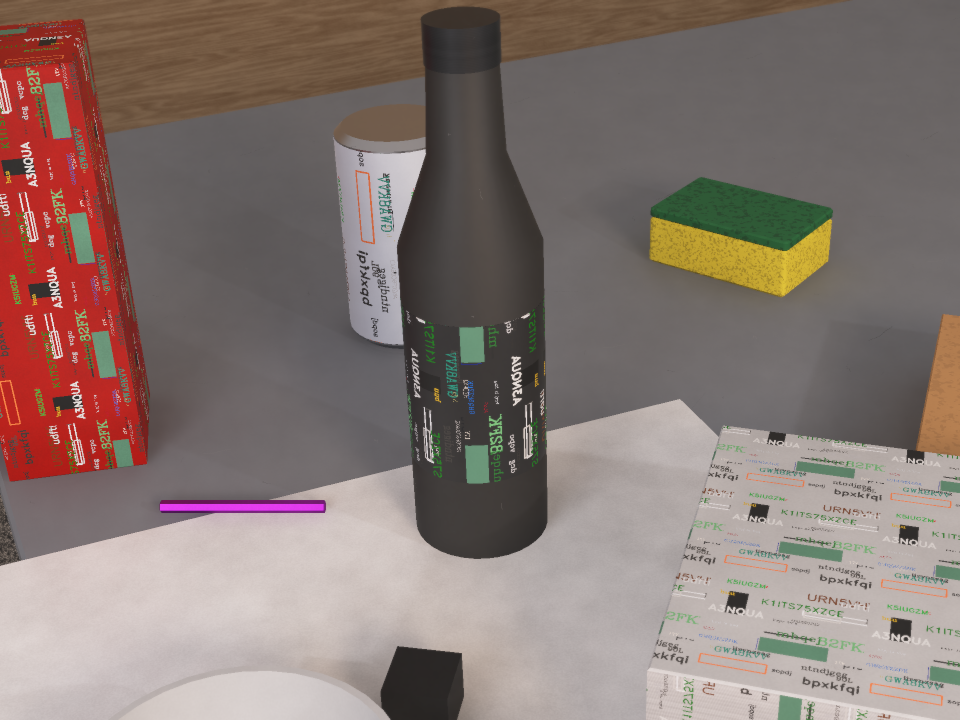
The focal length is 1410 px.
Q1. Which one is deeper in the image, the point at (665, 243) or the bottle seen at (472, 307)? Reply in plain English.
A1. The point at (665, 243).

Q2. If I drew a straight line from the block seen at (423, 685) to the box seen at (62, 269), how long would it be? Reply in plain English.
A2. Looks like 26.0 cm.

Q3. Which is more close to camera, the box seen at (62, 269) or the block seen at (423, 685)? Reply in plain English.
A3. That would be the block.

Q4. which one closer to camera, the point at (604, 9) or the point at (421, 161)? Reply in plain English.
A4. That would be the point at (421, 161).

